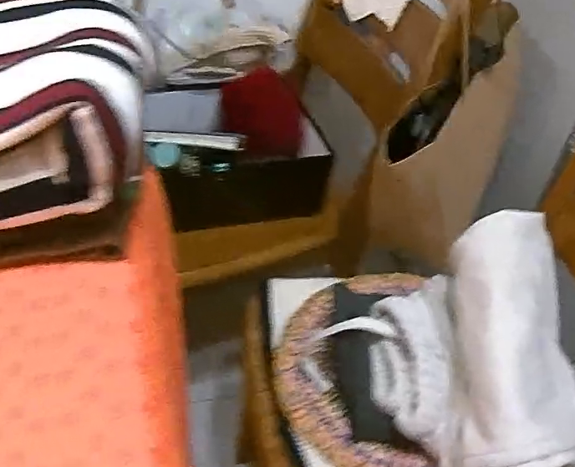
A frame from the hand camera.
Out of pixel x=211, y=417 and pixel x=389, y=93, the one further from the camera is pixel x=211, y=417.
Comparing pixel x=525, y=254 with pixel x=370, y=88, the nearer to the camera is pixel x=525, y=254.
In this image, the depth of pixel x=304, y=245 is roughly 101 cm.
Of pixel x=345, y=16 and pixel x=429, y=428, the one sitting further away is pixel x=345, y=16.
